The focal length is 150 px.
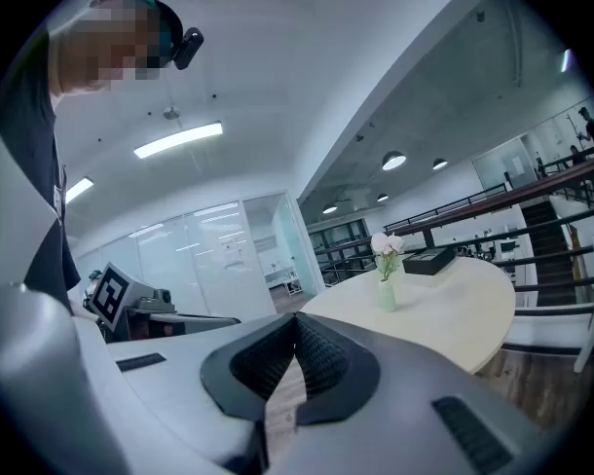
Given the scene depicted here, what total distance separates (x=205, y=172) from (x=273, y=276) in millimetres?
3011

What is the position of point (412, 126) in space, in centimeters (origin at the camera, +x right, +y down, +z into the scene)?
(306.9, -296.8, 274.1)

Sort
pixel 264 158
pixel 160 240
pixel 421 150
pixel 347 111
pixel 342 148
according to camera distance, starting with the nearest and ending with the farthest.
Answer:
pixel 347 111, pixel 342 148, pixel 160 240, pixel 264 158, pixel 421 150

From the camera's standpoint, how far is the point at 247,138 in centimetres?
240.4

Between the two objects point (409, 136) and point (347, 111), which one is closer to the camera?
point (347, 111)

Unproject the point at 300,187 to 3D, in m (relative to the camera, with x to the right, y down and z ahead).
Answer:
(0.061, -0.906, 2.573)

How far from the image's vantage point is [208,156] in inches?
94.14

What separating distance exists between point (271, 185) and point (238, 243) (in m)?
1.24

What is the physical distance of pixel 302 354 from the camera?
0.09 m

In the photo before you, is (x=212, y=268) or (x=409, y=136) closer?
(x=212, y=268)

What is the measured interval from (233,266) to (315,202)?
11.379ft

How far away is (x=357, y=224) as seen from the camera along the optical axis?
17.329ft

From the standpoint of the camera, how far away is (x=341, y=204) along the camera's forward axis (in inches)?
189.81

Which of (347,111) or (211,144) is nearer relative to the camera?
(347,111)

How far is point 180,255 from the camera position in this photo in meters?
2.11

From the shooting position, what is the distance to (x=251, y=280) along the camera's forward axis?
92.81 inches

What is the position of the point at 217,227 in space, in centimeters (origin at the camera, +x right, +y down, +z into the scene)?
(-136.2, -17.5, 234.8)

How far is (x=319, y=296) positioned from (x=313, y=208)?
4.10 meters

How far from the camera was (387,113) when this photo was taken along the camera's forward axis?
239.7 centimetres

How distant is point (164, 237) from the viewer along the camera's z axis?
2.07m

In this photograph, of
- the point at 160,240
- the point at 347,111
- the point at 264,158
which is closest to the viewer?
the point at 347,111

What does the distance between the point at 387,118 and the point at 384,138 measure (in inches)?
29.45

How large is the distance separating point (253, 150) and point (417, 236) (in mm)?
6584
